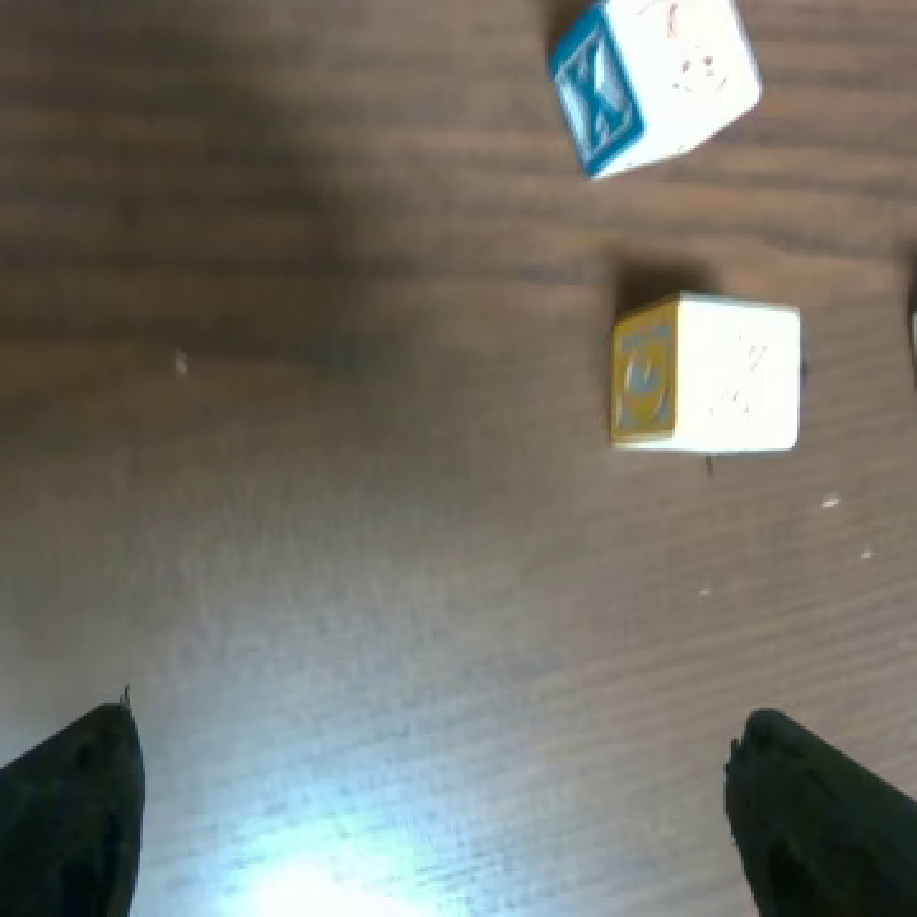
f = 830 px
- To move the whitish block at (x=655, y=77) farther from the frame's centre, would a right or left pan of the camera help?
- left
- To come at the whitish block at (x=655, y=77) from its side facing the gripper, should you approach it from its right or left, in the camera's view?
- left
